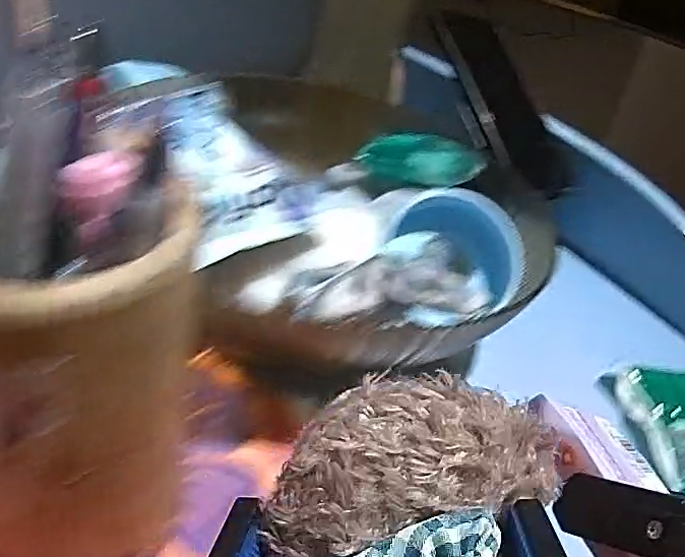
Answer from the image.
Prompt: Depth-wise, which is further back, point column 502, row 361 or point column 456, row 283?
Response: point column 502, row 361

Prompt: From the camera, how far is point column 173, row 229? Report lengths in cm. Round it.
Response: 15 centimetres

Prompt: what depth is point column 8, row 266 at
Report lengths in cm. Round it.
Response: 13 centimetres

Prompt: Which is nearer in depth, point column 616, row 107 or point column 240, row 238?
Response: point column 240, row 238

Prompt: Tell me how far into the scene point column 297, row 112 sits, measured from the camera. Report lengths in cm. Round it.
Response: 44 centimetres

